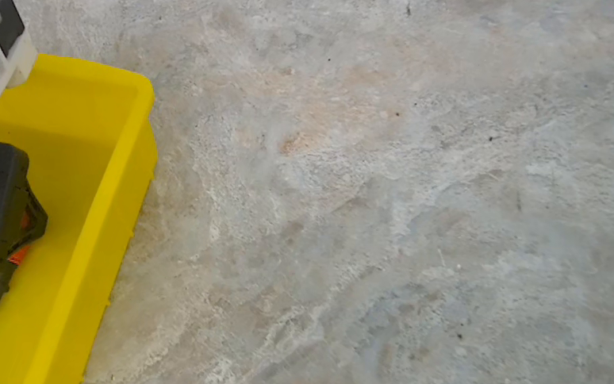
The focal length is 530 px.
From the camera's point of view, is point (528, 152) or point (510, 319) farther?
point (528, 152)

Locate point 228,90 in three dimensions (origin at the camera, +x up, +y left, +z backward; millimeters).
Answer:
(73, 63, -408)

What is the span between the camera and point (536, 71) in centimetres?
42.7

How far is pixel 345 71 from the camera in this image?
419mm

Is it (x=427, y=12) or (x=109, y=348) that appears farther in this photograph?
(x=427, y=12)

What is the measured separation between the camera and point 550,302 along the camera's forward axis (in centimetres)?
35.4

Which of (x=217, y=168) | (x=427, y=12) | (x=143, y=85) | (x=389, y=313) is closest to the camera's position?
(x=143, y=85)

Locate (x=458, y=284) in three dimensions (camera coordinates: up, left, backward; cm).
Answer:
(-5.2, -8.4, -35.4)

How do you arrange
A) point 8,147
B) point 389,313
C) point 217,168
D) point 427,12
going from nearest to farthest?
point 8,147, point 389,313, point 217,168, point 427,12

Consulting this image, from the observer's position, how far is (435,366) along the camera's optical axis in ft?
1.09

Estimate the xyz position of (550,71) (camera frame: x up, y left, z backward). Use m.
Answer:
(0.078, -0.159, -0.427)

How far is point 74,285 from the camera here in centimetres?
25.7

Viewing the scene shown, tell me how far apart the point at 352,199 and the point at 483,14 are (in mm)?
178

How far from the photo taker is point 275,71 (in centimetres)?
41.8

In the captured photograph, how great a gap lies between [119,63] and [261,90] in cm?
11.9

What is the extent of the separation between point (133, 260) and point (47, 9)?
247mm

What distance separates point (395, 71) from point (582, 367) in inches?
8.16

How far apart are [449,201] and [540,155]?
2.63 inches

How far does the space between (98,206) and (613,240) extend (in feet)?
0.99

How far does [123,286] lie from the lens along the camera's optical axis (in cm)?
33.5

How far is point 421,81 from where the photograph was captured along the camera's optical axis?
16.49 inches

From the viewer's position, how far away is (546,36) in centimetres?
44.1

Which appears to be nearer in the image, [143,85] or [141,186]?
[143,85]
